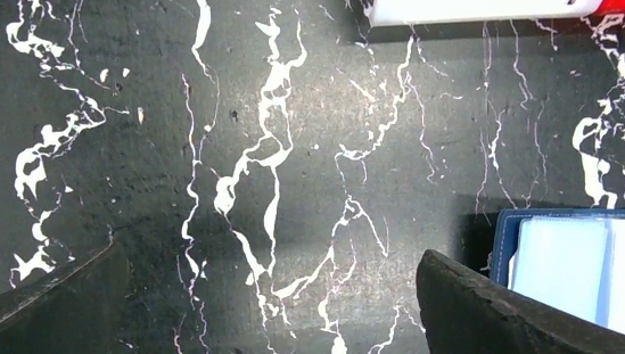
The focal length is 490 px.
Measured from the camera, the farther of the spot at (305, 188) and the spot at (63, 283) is the spot at (305, 188).
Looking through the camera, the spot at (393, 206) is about 28.7cm away.
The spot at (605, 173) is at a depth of 30.8cm.
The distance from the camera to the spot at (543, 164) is 30.1cm.
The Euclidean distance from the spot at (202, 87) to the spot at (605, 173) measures 24.4cm.
